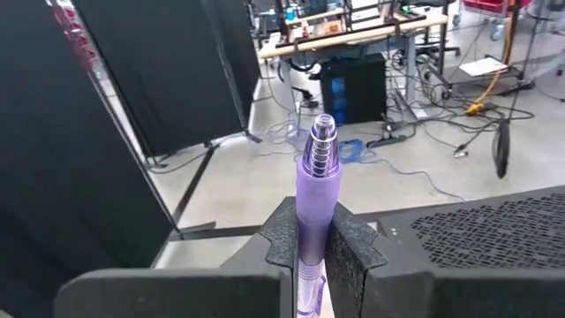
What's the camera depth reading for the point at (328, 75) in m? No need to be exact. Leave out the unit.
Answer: 2.2
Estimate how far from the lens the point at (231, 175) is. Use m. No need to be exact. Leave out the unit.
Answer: 2.1
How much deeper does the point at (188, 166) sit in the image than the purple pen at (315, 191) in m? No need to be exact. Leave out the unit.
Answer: 2.3
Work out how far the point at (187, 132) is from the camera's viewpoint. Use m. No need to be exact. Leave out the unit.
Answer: 2.6
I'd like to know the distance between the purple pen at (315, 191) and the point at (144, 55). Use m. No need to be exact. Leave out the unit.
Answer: 2.5
